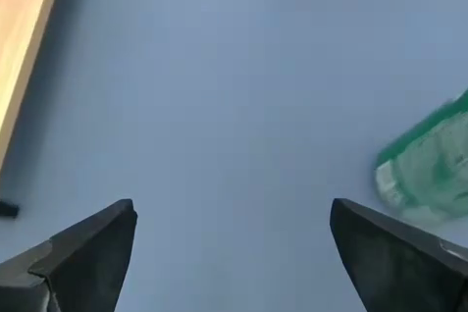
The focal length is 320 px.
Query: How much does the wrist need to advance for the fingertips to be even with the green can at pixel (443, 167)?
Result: Approximately 6.2 cm
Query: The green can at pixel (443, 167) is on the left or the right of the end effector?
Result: Right
